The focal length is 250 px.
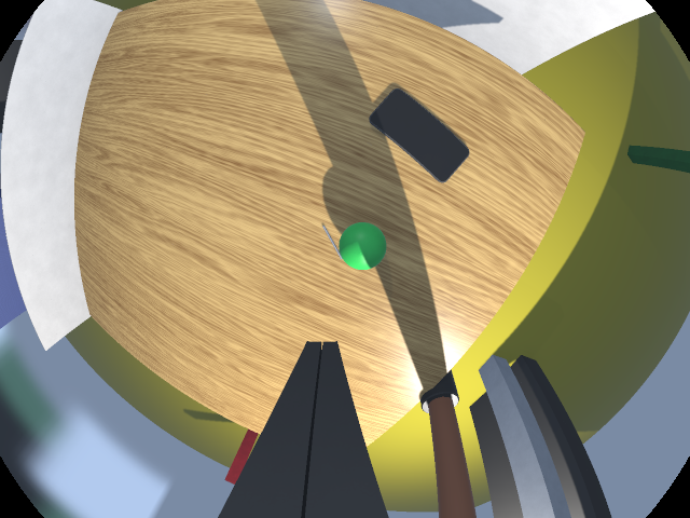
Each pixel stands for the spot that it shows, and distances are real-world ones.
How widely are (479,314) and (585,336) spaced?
166.8cm

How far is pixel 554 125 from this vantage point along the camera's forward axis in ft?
0.856

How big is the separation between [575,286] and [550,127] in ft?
4.237

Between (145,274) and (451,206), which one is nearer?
(451,206)

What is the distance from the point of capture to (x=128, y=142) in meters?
0.357

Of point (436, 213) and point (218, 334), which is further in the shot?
point (218, 334)

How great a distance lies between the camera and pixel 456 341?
422 mm

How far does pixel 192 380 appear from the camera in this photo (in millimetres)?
594

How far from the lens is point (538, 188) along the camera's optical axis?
305 mm

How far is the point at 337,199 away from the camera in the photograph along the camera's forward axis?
1.176ft

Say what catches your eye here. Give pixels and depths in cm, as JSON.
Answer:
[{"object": "ball", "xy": [362, 246], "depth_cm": 31.1}, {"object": "phone", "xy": [419, 135], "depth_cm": 30.3}]

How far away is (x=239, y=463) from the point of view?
1.292m

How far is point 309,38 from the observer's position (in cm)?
27.0

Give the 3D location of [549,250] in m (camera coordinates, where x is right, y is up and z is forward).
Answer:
(1.036, 0.041, 0.953)

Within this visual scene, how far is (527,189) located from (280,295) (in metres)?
0.460

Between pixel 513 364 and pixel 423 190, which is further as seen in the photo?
pixel 513 364

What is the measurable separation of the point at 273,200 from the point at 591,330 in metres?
2.064

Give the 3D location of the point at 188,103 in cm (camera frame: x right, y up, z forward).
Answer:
(-28.4, 28.3, 32.2)
